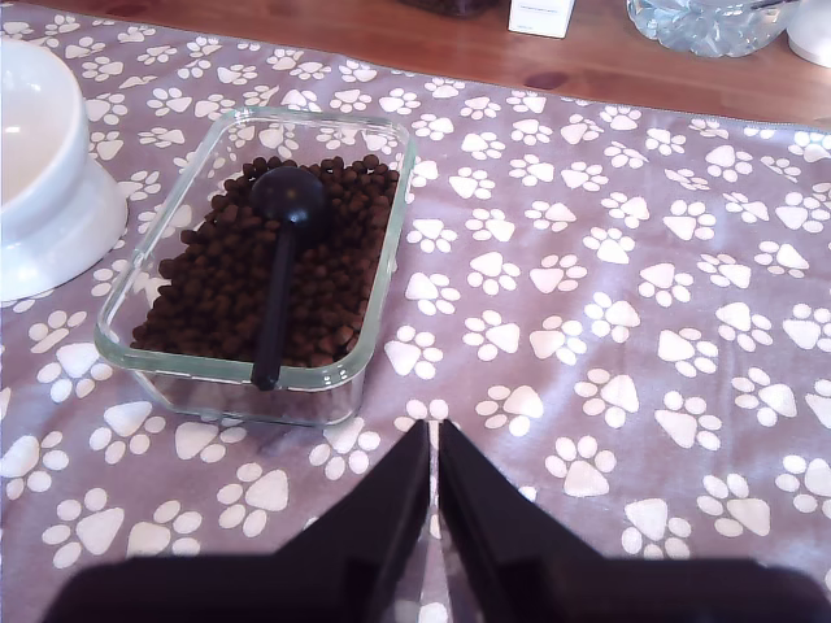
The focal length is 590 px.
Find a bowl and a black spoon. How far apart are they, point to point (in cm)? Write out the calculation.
Bowl: pixel (61, 207), depth ≈ 32.7 cm
Black spoon: pixel (290, 195), depth ≈ 30.7 cm
Difference across the image ≈ 13.1 cm
Depth difference = 32.7 − 30.7 = 2.0 cm
Straight-line distance = √(difference across the image² + depth difference²) = √(13.1² + 2.0²) = 13.3 cm
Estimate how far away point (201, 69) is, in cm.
49.1
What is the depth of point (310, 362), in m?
0.252
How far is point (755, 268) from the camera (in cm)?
35.9
